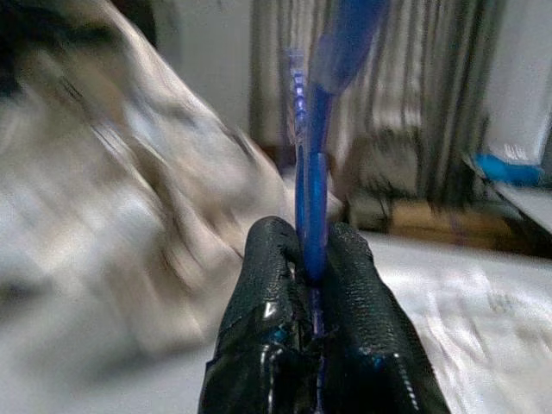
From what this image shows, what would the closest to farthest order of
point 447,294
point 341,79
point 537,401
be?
1. point 341,79
2. point 537,401
3. point 447,294

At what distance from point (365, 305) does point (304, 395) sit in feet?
0.06

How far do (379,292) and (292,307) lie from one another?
17 millimetres

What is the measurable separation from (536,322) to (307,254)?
285 millimetres

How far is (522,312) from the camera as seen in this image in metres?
0.28

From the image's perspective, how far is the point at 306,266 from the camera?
78 mm

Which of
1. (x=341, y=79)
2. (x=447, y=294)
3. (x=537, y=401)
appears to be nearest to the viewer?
(x=341, y=79)

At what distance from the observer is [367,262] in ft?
0.24

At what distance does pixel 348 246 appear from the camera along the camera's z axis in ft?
0.26

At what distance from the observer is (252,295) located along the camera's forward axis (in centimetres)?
6.4

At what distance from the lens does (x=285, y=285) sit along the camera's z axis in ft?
0.21

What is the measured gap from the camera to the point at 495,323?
0.947 ft

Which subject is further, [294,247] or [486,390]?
[486,390]

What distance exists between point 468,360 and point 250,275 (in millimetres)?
293

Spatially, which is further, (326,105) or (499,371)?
(499,371)

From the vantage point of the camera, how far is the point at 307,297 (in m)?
0.07

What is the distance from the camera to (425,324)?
322mm

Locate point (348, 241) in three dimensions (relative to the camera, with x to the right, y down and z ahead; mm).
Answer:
(17, 8, 80)

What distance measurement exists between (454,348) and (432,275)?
86mm

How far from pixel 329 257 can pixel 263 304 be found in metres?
0.02

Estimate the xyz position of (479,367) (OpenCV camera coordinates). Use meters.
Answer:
(0.163, 0.129, 0.277)

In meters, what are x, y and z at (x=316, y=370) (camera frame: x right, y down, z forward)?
(0.008, 0.029, 0.063)
